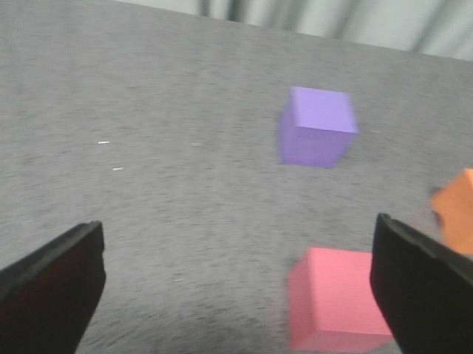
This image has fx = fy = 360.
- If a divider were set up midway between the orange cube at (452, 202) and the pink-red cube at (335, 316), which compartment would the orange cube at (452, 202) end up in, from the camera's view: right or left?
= right
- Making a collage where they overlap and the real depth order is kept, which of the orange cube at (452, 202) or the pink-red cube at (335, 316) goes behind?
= the orange cube
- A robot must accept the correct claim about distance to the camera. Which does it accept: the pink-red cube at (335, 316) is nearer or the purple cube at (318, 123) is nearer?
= the pink-red cube is nearer
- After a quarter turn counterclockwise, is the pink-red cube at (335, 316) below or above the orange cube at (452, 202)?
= below
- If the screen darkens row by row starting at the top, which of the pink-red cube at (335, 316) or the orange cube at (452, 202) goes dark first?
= the orange cube
